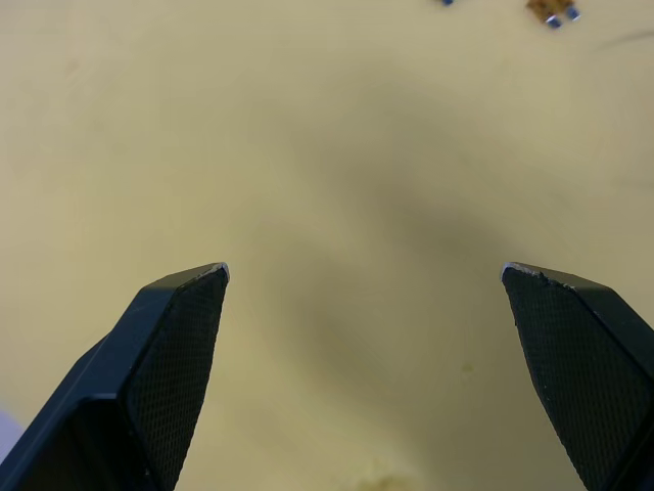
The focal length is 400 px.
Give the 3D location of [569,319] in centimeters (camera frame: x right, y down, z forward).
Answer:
(4.5, 1.4, 7.4)

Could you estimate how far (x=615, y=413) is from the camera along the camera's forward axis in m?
0.062

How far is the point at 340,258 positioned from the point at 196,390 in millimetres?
78

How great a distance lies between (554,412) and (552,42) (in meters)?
0.171

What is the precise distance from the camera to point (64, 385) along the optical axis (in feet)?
0.190

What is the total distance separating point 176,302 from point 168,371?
12mm

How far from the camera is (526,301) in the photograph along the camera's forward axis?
90 millimetres

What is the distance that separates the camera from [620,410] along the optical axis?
6.2 centimetres

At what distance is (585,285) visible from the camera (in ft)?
0.246

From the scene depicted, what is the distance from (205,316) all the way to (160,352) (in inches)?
0.86

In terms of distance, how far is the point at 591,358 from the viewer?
0.068 m

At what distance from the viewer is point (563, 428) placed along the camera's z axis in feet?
0.253

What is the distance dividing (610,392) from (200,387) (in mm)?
74

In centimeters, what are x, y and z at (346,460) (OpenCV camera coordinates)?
(0.6, 6.8, 12.5)

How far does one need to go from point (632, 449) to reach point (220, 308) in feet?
0.273

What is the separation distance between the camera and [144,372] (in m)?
0.060

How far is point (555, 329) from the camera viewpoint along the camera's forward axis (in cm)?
7.9

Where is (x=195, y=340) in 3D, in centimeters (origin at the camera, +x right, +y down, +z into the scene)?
(-2.6, 1.9, 8.0)
